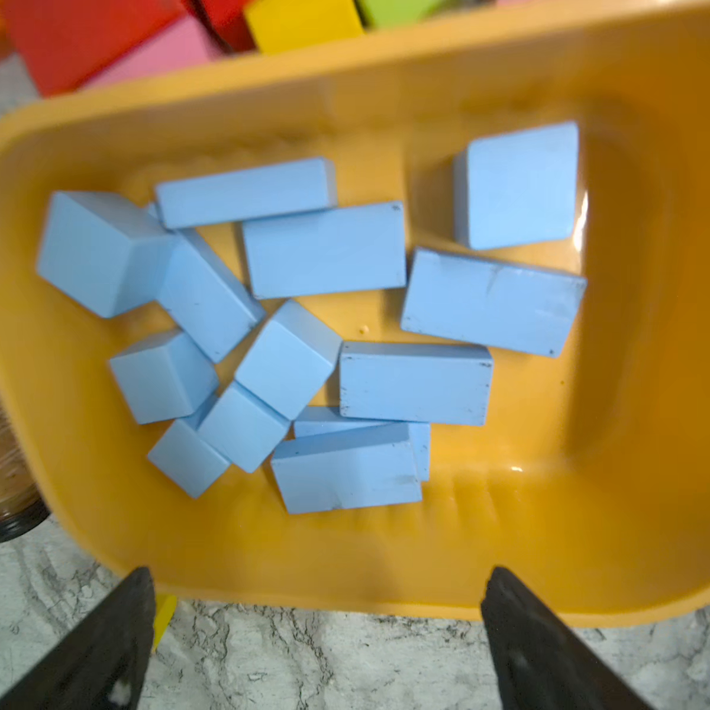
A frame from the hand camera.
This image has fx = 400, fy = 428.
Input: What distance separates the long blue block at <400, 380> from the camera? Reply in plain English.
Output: The estimated depth of the long blue block at <400, 380> from the camera is 6.3 inches.
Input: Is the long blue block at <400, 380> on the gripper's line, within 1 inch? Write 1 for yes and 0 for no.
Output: 0
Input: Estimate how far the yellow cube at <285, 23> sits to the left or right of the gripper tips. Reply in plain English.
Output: In the left-right direction, the yellow cube at <285, 23> is displaced from the claw by 0.3 inches left.
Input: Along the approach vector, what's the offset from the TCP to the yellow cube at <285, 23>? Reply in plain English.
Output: Looking down the gripper's axis, the fingertips are behind the yellow cube at <285, 23> by 3.2 inches.
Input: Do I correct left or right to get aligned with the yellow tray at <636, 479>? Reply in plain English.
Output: The yellow tray lies to the gripper's right.
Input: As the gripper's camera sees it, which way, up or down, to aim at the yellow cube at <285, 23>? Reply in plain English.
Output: In my own camera frame, to point at the yellow cube at <285, 23> I have to go up.
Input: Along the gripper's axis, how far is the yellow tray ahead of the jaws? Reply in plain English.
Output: Moving straight along its axis, the tool tip reaches the level of the yellow tray after 2.2 inches.
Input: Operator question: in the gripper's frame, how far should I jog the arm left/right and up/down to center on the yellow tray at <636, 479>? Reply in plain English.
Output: The sideways and vertical offset from the gripper's axis to the yellow tray at <636, 479> is 5.0 inches right and 0.8 inches down.
